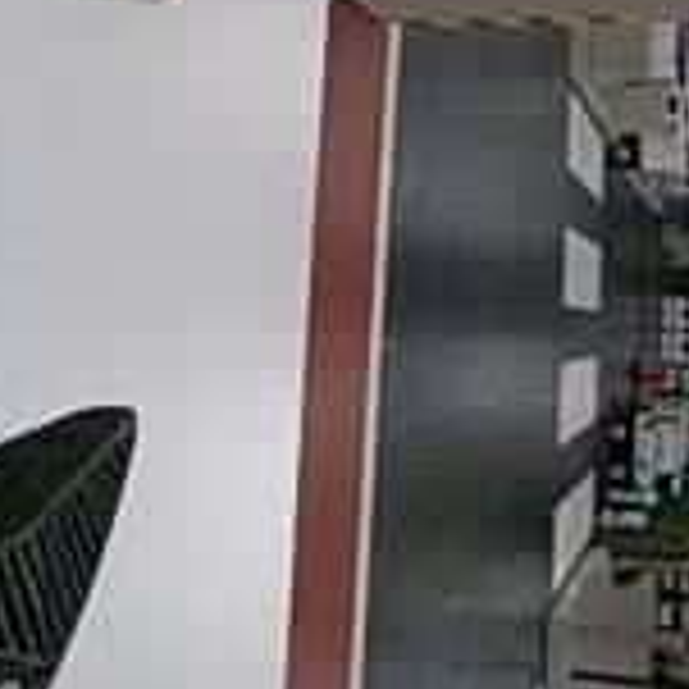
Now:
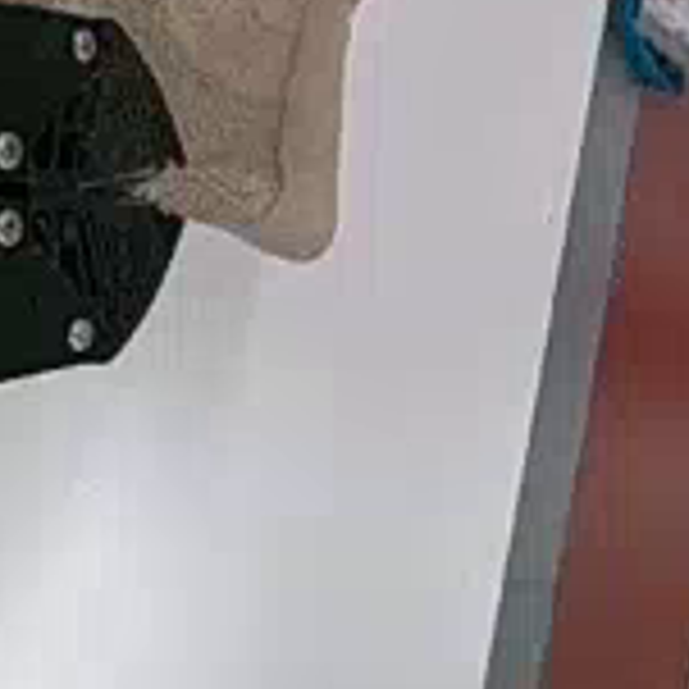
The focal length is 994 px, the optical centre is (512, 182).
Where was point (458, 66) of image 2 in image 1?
[243, 184]
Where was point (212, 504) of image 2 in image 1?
[146, 504]
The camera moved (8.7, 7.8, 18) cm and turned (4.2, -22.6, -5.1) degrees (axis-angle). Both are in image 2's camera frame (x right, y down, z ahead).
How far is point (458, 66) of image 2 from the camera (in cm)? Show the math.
In image 1: (243, 184)
Lens distortion: small
Without the rotation = (243, 184) rotated by (-4.2, 22.6, 5.1) degrees = (639, 251)
Disparity in y = 251 - 66 = 185 px
Pixels from centre = 251 - 182 = 69 px
Depth = (focal length * move down - pixels from centre * move ahead) / disparity = (994 * 7.8 - 69 * 18) / 185 = (7753.2 - 1242) / 185 = 6511.2 / 185 = 35.2 cm
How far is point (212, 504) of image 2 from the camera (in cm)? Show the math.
In image 1: (146, 504)
Lens distortion: small
Without the rotation = (146, 504) rotated by (-4.2, 22.6, 5.1) degrees = (521, 547)
Disparity in x = 521 - 212 = 309 px
Pixels from centre = 521 - 512 = 9 px
Depth = (focal length * move right - pixels from centre * move ahead) / disparity = (994 * 8.7 - 9 * 18) / 309 = (8647.8 - 162) / 309 = 8485.8 / 309 = 27.5 cm
